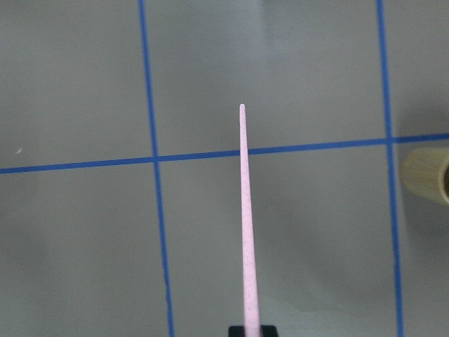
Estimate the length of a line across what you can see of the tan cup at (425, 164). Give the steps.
Physical size: about 7.8 cm
Edges: (425, 147), (425, 196)
Apparent size = 196 - 147 = 49 px
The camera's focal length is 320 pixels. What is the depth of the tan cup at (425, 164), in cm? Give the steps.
Depth = focal length * physical size / apparent size = 320 * 7.8 / 49 = 50.9 cm
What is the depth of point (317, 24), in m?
0.53
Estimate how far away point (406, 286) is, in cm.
54.3
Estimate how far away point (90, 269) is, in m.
0.62
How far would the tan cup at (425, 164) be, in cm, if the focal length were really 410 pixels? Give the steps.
Depth = focal length * physical size / apparent size = 410 * 7.8 / 49 = 65.3 cm
